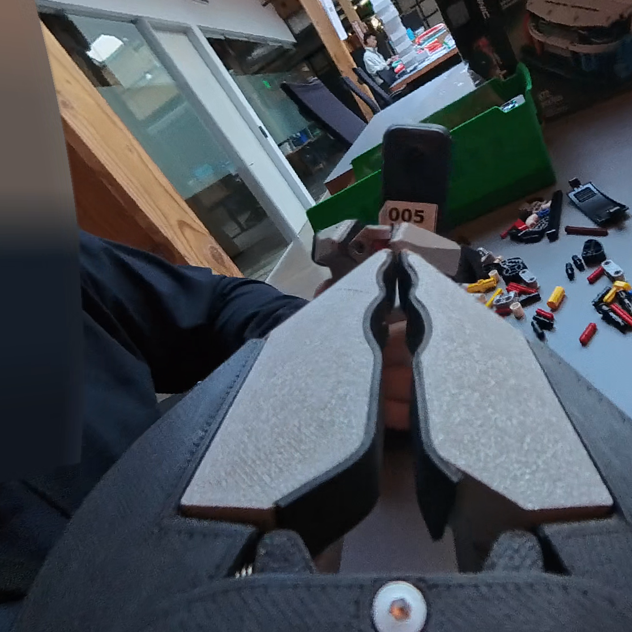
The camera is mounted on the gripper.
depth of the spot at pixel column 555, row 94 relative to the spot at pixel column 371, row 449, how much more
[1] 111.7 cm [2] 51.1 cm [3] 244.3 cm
[2]
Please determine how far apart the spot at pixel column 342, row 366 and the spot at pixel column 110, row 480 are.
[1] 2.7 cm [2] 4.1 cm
[2]
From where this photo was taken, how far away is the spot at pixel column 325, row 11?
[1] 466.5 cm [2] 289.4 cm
[1]
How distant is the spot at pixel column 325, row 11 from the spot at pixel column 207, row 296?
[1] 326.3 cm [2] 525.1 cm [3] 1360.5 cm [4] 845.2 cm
[2]
